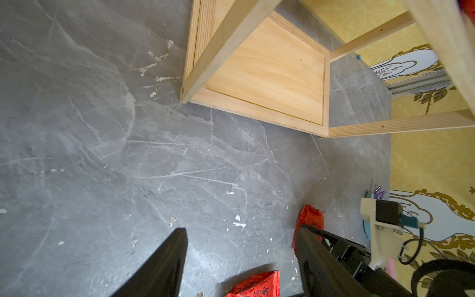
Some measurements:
Operator: Estimate the vertical offset, in the gripper's own frame, from the end-effector axis to the red bag @ (261, 285). In centimeters, please. Just the number. Count down as positive.
Robot: 20.4
Operator: Left or right: where is the red bag @ (261, 285) relative to the jaws?
Robot: right
Operator: how far in front of the tool tip is the red bag @ (261, 285), along the approach
In centimeters, please. Just the number.
Robot: 7.1
